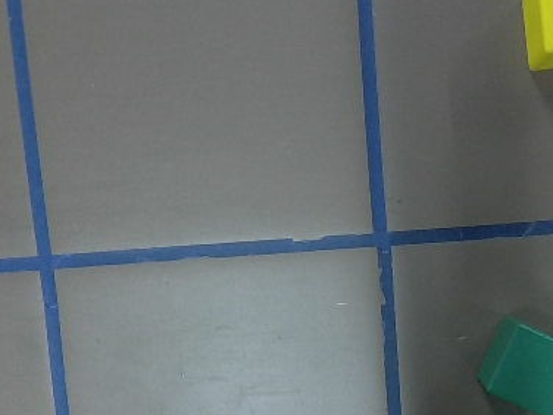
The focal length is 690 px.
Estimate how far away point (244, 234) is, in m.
0.474
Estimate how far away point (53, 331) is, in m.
0.485
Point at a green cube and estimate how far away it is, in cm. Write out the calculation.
Position in the image: (530, 367)
Opposite edges: (513, 403), (545, 335)
Size in the image = √((545 − 513)² + (403 − 335)²) = 75 px
True size ≈ 4.9 cm
Distance = focal length × true size ÷ size in the image = 690 × 4.9 ÷ 75 = 45.1 cm
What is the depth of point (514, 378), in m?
0.442
